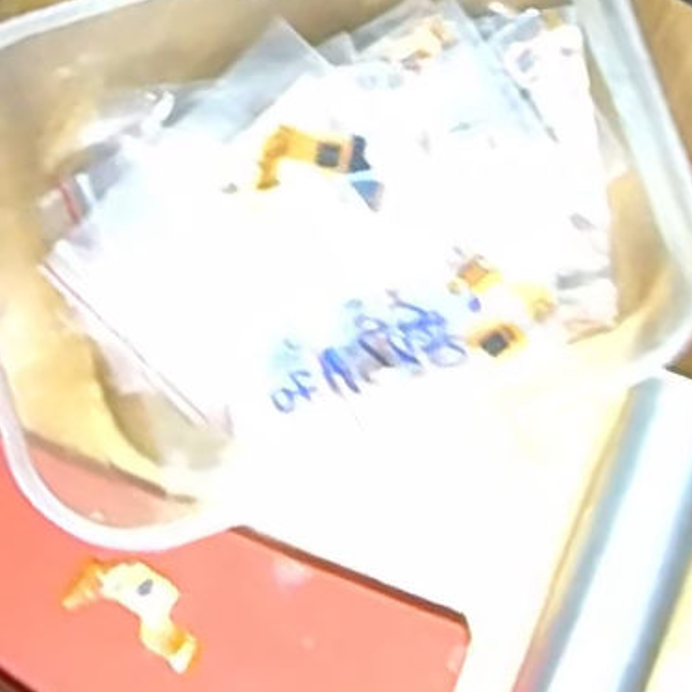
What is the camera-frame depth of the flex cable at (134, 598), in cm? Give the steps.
Edges: (74, 579), (198, 651)
Actual size across the line of sight ≈ 3.9 cm
Size in the image = sqrt((198 - 74)^2 + (651 - 579)^2) = 143 px
Focal length ≈ 1230 px
Distance from the camera = focal length * actual size / size in the image = 1230 * 3.9 / 143 = 33.5 cm
